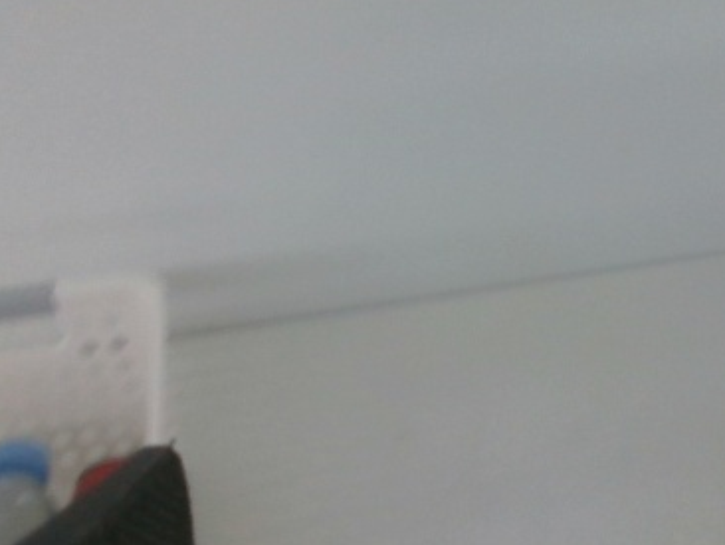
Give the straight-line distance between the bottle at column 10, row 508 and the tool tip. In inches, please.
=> 15.0 in
